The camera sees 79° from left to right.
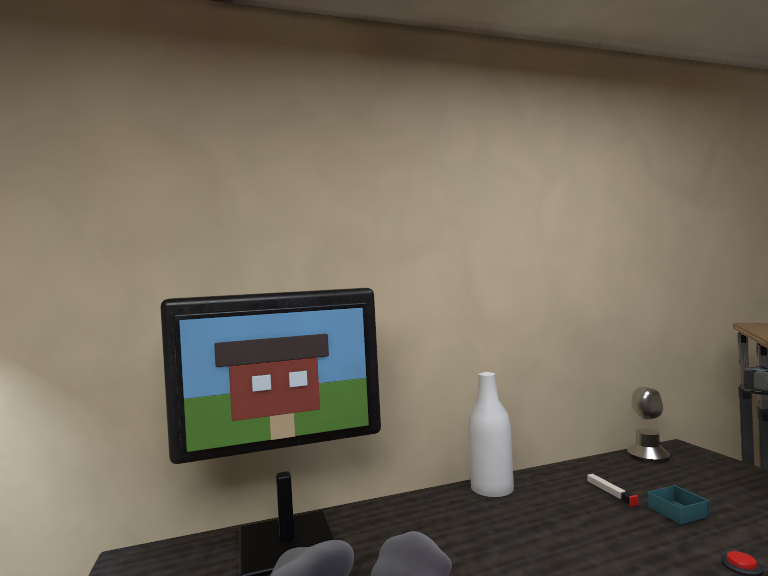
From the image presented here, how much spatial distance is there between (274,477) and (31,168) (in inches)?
59.66

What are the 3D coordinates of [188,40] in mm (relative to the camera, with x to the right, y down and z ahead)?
(-786, -995, 1861)

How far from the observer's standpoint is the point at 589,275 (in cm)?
244.3

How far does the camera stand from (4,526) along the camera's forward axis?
5.485ft

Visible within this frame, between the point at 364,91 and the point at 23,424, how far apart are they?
1.89 metres

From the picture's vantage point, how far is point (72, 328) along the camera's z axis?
68.40 inches

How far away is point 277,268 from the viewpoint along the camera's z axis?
196.2 centimetres

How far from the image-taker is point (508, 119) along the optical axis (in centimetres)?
229.9

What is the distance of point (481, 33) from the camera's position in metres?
2.25

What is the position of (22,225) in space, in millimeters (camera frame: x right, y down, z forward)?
(-1321, -228, 1691)

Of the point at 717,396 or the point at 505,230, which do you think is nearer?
the point at 505,230

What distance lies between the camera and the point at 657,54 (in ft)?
8.42

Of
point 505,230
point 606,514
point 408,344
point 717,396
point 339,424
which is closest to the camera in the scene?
point 339,424

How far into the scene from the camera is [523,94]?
2.33m

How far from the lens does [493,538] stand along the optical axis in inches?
63.15

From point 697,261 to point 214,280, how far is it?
2.62 metres

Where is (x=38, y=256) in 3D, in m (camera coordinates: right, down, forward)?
(-1.274, -0.116, 1.706)

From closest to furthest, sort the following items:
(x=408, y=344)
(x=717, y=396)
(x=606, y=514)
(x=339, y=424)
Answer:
(x=339, y=424), (x=606, y=514), (x=408, y=344), (x=717, y=396)

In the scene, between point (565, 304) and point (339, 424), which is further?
point (565, 304)

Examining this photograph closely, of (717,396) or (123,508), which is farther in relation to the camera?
(717,396)

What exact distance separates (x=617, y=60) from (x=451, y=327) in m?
1.73

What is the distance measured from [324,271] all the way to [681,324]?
6.771 ft

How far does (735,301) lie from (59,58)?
3.59m
